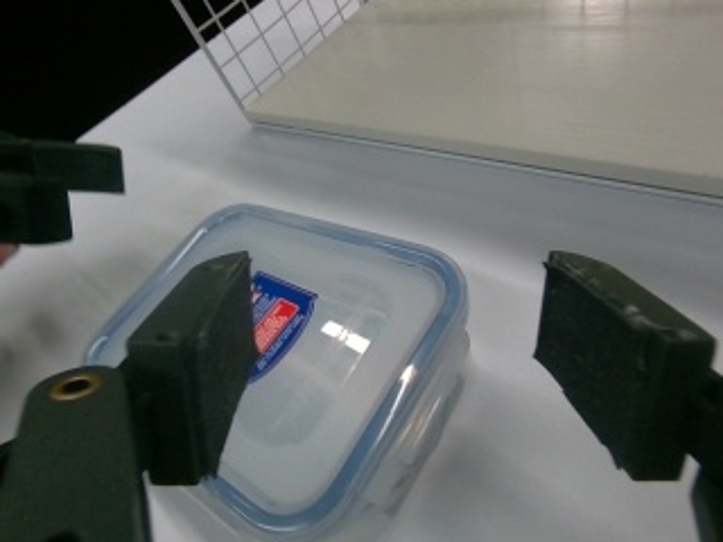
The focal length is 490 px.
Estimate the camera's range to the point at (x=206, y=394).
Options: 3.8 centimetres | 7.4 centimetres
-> 7.4 centimetres
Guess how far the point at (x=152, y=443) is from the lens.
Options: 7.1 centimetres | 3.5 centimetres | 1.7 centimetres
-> 7.1 centimetres
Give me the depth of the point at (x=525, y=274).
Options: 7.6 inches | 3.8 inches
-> 7.6 inches
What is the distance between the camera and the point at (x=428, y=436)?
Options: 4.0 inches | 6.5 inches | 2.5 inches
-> 6.5 inches
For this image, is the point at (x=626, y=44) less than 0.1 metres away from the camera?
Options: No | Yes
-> No
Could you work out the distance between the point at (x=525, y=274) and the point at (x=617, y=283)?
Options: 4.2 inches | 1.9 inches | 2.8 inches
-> 4.2 inches
